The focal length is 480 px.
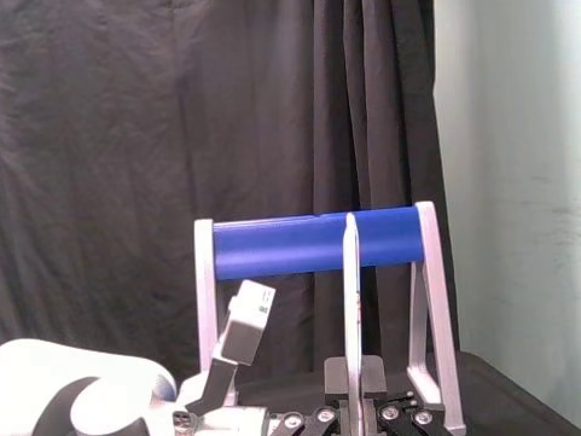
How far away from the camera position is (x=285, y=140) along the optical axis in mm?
1209

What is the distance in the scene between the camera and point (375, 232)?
0.58 m

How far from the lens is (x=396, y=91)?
0.90m

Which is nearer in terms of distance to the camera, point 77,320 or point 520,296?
point 520,296

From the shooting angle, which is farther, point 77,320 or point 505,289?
point 77,320

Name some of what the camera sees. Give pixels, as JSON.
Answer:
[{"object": "thermometer", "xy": [350, 301]}]

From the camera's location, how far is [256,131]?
1.24 meters

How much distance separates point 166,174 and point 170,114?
16.0cm

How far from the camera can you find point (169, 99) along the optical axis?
1.26 m

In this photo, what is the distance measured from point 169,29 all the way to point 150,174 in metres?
0.38

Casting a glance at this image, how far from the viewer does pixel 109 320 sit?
1.36 metres

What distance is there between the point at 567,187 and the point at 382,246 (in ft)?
1.76

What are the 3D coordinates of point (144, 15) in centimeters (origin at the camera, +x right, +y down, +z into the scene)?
(-38.3, -53.3, 125.3)

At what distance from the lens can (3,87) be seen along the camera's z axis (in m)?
1.36

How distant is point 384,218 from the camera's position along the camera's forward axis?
58.8 centimetres

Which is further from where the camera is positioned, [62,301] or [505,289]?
[62,301]

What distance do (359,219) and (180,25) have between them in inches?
35.50

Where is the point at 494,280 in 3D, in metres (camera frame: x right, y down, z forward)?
(0.526, 0.162, 1.196)
